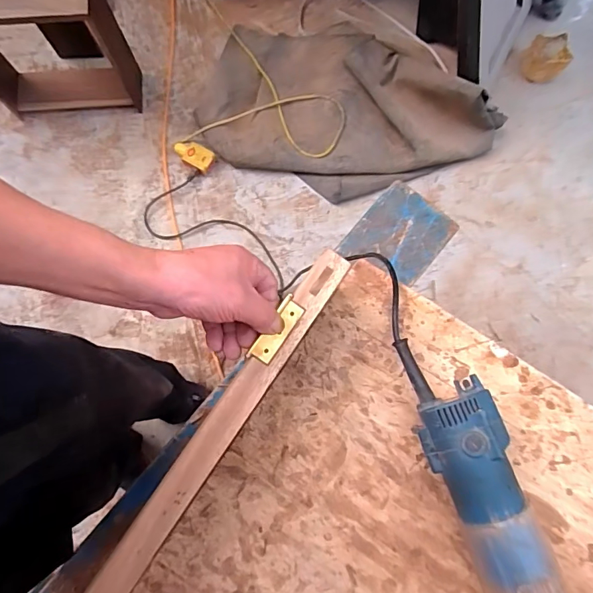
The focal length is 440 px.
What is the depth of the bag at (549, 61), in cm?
139.2
